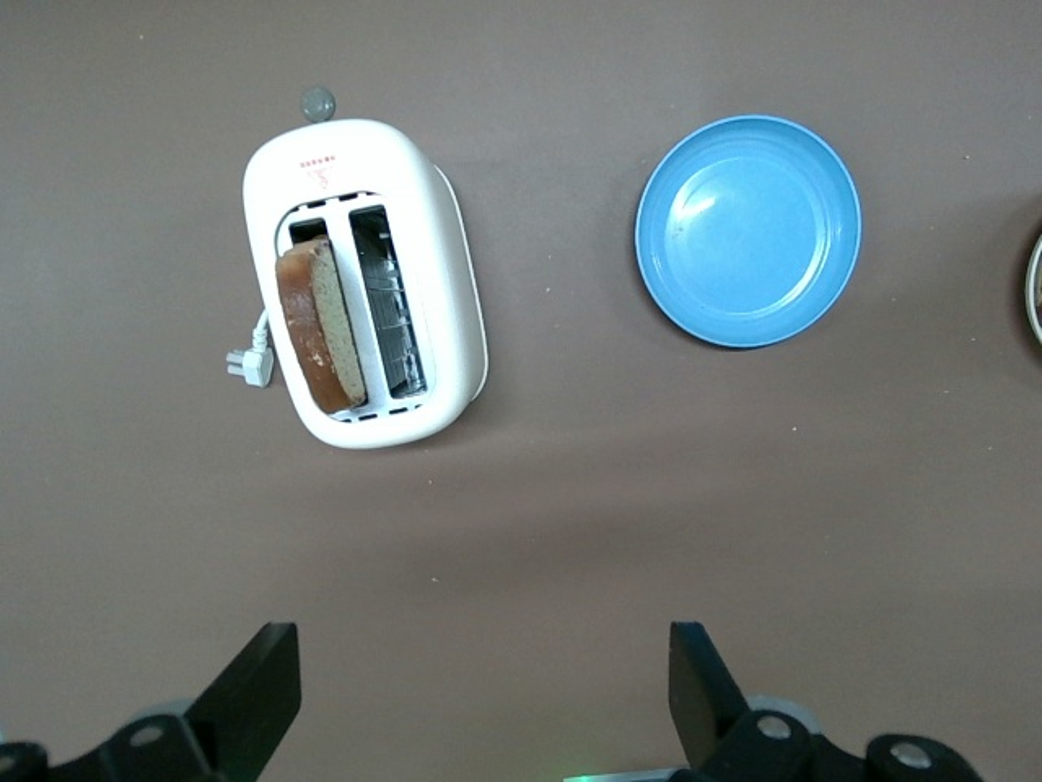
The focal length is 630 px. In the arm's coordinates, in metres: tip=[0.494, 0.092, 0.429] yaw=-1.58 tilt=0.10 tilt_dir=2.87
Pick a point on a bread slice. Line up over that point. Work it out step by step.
Bread slice: at (305, 272)
Spot straight below the gripper: (527, 379)
Gap right in the picture ≈ -0.120 m
Gap up in the picture ≈ 0.098 m
Picture right, in the arm's axes = (cos(yaw), sin(yaw)) = (cos(-1.58), sin(-1.58)) = (-0.009, -1.000)
Picture up, in the arm's axes = (-sin(yaw), cos(yaw)) = (1.000, -0.009)
Move = gap right · picture right + gap up · picture up = -0.120 · (-0.009, -1.000) + 0.098 · (1.000, -0.009) = (0.099, 0.119) m
Target = tip + move = (0.494, 0.092) + (0.099, 0.119) = (0.593, 0.211) m
Distance to move = √(0.099² + 0.119²) = 0.155 m
Lined up before the move (within 0.02 m)? 0.155 ≥ 0.02, so no
